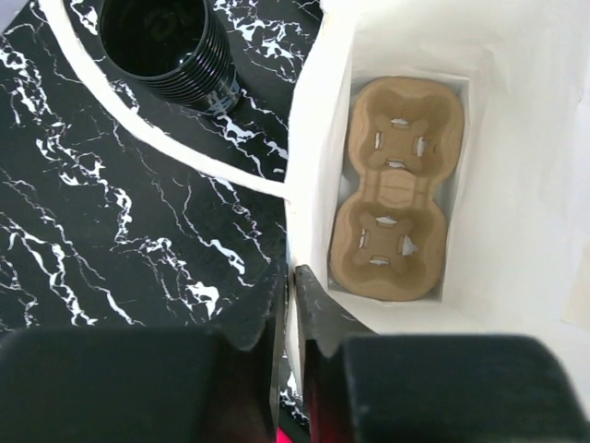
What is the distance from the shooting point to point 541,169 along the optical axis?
22.7cm

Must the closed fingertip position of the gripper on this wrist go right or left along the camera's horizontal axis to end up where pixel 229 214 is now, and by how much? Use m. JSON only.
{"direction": "left", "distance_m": 0.075}

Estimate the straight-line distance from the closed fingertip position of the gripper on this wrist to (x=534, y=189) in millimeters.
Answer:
184

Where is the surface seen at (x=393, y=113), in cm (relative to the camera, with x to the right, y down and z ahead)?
(10.3, -11.8, 38.0)

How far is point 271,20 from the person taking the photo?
1.332ft

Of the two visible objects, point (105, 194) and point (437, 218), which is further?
point (105, 194)

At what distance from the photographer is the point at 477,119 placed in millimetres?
319

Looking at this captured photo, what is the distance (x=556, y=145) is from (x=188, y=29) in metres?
0.316

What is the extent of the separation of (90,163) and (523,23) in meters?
0.446

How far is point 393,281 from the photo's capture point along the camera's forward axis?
35.3cm

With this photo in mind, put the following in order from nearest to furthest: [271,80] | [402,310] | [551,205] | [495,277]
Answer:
[551,205], [495,277], [402,310], [271,80]

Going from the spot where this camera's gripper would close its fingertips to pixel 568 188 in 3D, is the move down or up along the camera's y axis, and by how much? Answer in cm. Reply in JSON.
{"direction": "up", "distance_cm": 3.9}

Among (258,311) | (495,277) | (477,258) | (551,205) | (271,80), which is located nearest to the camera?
(258,311)

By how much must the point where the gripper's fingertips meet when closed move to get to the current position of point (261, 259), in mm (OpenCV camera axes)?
(-38, 20, 259)

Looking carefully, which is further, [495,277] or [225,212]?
[225,212]

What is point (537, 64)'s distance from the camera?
224 millimetres

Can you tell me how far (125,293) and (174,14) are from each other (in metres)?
0.307

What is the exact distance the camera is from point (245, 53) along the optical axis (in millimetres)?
410

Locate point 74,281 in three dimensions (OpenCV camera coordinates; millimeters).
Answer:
(-272, 69, 436)

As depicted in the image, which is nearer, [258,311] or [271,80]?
[258,311]

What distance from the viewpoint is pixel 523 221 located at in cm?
24.3

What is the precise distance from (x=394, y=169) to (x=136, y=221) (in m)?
0.299

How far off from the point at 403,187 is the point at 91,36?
41.0 cm

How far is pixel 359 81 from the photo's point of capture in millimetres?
356

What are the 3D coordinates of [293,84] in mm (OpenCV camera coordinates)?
(-3, -158, 403)

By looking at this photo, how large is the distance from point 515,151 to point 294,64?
252 millimetres

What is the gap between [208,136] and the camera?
0.415 metres
